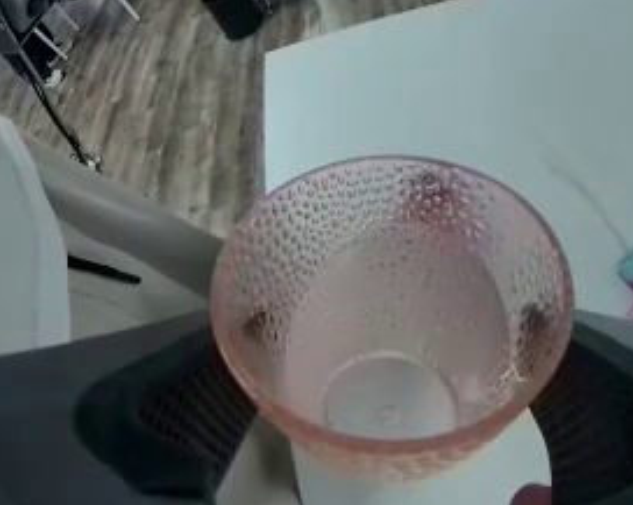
- How far is the cup at <387, 303> from where the picture was taken?
1: 6.8 centimeters 2: 16.0 centimeters 3: 10.5 centimeters
- 3
- From where the camera is, is pixel <499, 161> the more distant one compared to pixel <140, 54>?
1: No 2: Yes
- 1
- How much distance separates the camera from pixel <77, 117>?
1: 420.6 centimeters 2: 194.3 centimeters
- 2
- Find the depth of pixel <375, 22>.
1: 24.2 centimeters 2: 35.9 centimeters 3: 53.4 centimeters
- 2
- how much farther is pixel <333, 12> compared to pixel <559, 68>
1: 471.6 centimeters 2: 233.5 centimeters 3: 115.6 centimeters
- 3
- In the actual world, pixel <333, 12> is how far from the cup at <387, 303>?
1: 173.6 centimeters 2: 108.3 centimeters
- 1
- What depth would a depth sensor at the camera report for pixel <378, 29>?
1: 78.1 centimeters 2: 35.6 centimeters
- 2
